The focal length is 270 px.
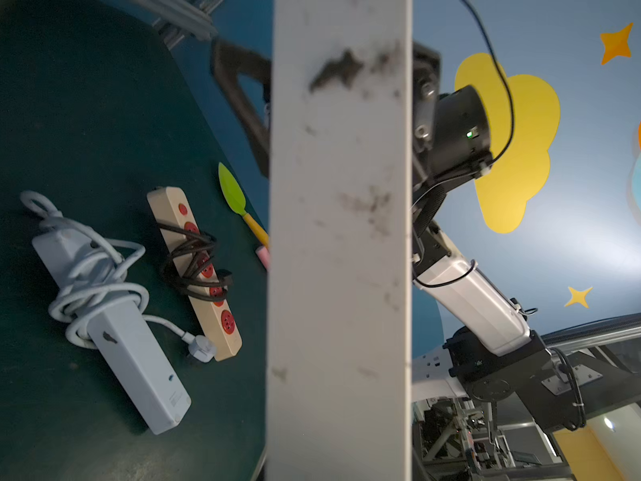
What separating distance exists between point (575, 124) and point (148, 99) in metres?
0.785

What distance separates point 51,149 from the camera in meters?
0.337

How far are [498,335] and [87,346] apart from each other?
1.596ft

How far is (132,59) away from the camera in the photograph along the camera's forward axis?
0.491 meters

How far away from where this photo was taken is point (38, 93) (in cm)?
34.7

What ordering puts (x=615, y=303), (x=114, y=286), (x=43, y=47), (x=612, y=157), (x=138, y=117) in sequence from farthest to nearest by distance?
1. (x=615, y=303)
2. (x=612, y=157)
3. (x=138, y=117)
4. (x=43, y=47)
5. (x=114, y=286)

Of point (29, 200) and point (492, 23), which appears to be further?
point (492, 23)

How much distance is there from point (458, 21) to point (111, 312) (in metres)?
0.675

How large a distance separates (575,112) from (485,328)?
18.29 inches

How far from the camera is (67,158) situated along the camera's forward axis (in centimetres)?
34.8

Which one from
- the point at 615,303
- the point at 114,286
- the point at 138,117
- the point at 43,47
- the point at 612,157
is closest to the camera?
the point at 114,286

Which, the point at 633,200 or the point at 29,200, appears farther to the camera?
the point at 633,200

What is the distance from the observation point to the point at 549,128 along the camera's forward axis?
1.702 feet

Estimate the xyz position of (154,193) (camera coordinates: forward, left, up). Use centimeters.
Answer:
(37.8, 21.8, 5.6)

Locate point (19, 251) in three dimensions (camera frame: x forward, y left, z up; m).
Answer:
(0.280, 0.289, -0.011)

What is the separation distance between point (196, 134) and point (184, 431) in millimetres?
490

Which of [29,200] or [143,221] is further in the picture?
[143,221]

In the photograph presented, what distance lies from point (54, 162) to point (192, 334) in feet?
0.826

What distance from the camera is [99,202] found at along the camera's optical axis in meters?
0.360

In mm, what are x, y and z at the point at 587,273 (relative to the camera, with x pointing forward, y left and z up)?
(591, -635, -74)

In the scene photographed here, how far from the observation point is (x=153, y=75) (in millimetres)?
524

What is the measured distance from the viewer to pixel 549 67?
489 mm

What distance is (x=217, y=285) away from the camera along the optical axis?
403mm
